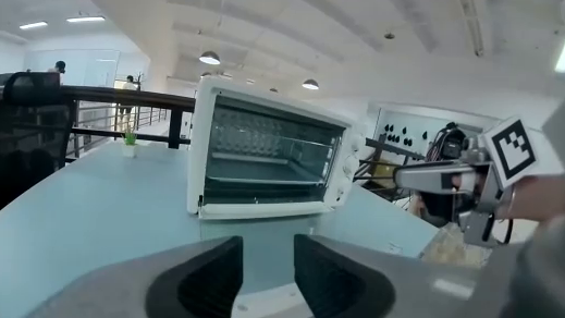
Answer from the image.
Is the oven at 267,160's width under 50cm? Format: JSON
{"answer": true}
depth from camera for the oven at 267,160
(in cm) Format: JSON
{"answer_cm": 57.2}
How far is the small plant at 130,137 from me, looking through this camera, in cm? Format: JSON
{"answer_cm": 49.4}
